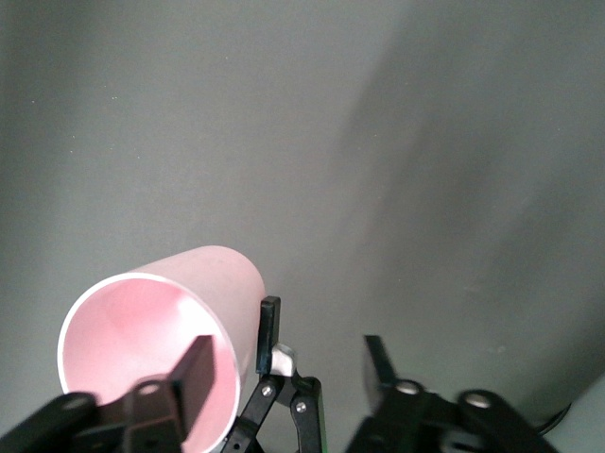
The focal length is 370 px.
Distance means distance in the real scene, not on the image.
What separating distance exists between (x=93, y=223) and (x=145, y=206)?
3.47 inches

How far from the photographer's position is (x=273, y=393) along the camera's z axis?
0.931ft

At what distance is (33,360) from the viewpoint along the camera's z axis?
2.140 ft

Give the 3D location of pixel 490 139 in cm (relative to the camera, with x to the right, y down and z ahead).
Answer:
(25.4, -12.2, 49.8)

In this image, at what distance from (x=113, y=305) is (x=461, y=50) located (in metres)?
0.48

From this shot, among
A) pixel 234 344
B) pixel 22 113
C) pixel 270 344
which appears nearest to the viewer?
pixel 234 344

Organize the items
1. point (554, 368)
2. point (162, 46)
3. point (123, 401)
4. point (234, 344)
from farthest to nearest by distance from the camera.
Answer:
point (554, 368) → point (162, 46) → point (234, 344) → point (123, 401)

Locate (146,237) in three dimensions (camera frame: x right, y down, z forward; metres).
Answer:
(-0.241, 0.014, 0.556)

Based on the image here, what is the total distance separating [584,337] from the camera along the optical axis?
24.88 inches

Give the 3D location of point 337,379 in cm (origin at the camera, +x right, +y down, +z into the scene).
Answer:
(5.9, 27.9, 66.8)

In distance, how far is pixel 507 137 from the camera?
497 mm

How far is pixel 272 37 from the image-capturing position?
17.72 inches

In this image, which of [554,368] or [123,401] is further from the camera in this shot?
[554,368]

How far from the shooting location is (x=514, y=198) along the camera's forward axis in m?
0.53

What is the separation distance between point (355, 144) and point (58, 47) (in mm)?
398

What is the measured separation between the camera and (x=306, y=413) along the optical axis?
0.931 ft

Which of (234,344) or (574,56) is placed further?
(574,56)

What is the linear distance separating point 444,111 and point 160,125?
1.253 feet

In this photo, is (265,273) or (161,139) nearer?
(161,139)

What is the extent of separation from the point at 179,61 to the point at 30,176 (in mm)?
277

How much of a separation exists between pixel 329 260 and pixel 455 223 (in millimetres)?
198

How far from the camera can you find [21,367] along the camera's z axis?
0.66 meters

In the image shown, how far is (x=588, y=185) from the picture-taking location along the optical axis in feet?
1.72
